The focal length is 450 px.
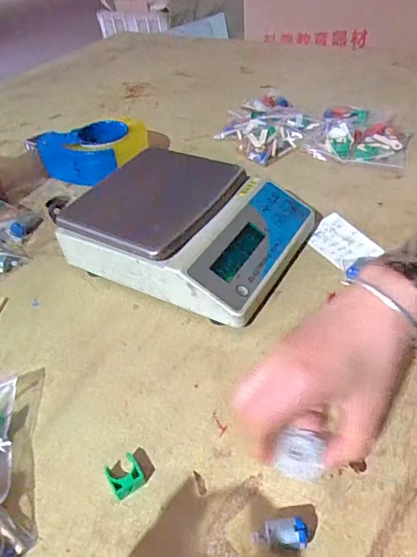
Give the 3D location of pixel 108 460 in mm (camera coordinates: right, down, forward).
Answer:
(-80, 145, 355)

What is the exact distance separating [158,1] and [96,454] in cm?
256.3

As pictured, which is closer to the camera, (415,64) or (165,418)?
(165,418)

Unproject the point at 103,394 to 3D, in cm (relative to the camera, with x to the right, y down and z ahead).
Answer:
(-9.5, 10.5, 40.3)

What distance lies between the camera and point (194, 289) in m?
0.43

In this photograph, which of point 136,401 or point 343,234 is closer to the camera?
point 136,401

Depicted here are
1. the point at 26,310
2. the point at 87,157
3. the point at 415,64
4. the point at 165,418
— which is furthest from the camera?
the point at 415,64

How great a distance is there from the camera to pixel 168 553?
0.991 ft

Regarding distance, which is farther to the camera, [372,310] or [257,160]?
[257,160]

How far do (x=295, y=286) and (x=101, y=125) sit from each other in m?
0.42

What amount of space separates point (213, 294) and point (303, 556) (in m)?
0.22

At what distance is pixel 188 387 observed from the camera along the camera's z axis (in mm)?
398

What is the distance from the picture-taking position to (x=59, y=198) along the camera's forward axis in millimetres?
656

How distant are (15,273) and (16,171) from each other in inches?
11.05

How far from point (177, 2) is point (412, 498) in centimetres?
270.1

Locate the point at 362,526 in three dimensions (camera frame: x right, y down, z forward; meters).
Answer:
(0.104, 0.167, 0.301)

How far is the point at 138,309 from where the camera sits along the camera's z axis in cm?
48.1

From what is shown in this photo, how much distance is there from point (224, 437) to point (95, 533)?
0.11 meters

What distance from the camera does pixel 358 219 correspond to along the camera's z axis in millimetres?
546

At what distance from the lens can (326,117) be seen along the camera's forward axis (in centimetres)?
73.3

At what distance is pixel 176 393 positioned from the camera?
39.5cm

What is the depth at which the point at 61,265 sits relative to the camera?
0.55 meters

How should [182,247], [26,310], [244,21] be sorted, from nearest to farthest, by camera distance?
[182,247] < [26,310] < [244,21]
